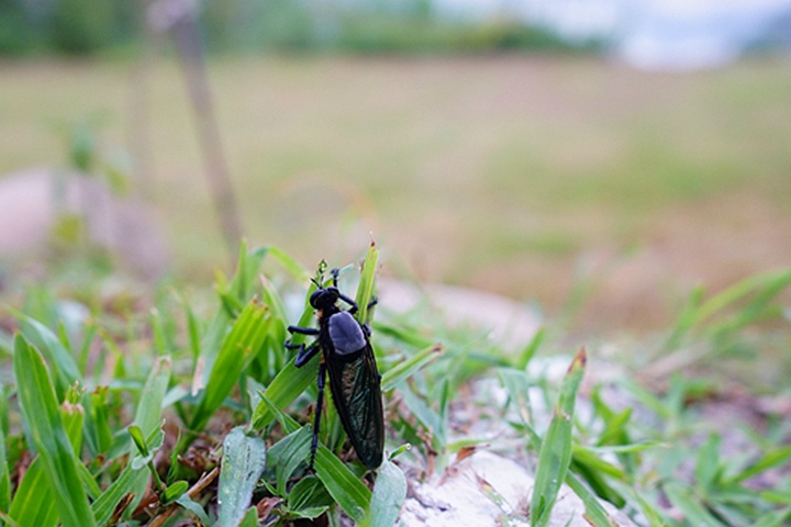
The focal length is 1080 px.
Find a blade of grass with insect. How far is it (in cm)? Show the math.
Position in the image: (308, 371)
Edge pixels: (255, 428), (374, 248)
Span in pixels = √((374 - 255)² + (428 - 248)²) = 216 px
Actual span ≈ 4.4 cm
Distance = focal length · actual span / span in pixels = 1080 · 4.4 / 216 = 22.0 cm
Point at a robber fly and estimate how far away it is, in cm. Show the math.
Position in the image: (345, 370)
Edge pixels: (319, 278), (369, 467)
Span in pixels = √((369 - 319)² + (467 - 278)²) = 196 px
Actual span ≈ 3.8 cm
Distance = focal length · actual span / span in pixels = 1080 · 3.8 / 196 = 20.9 cm
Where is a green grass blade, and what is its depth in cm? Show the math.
Position in the image: (233, 360)
Edge pixels: (195, 429), (263, 305)
Span in pixels = √((263 - 195)² + (429 - 305)²) = 141 px
Actual span ≈ 3.1 cm
Distance = focal length · actual span / span in pixels = 1080 · 3.1 / 141 = 23.7 cm
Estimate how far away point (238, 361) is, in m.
0.235
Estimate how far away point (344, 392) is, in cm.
20.8
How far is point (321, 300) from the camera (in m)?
0.216
